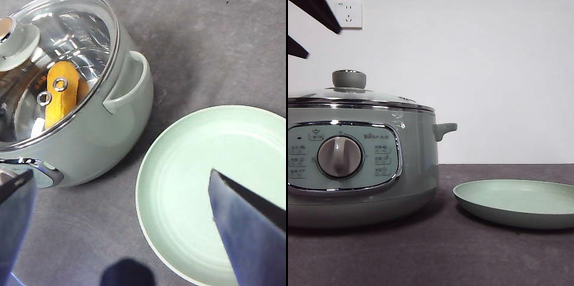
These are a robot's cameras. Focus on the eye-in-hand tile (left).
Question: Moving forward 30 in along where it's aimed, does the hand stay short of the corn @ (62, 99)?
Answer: no

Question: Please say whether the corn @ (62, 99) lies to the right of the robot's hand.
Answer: no

